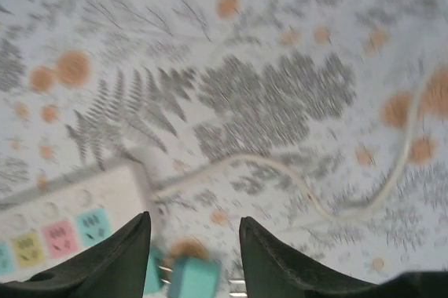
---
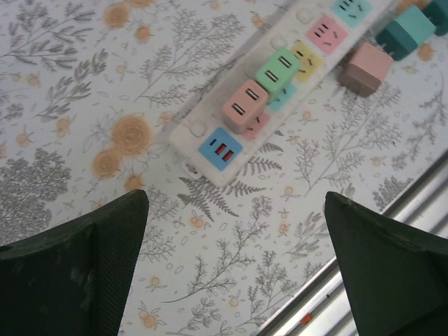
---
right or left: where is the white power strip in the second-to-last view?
left
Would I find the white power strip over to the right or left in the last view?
right
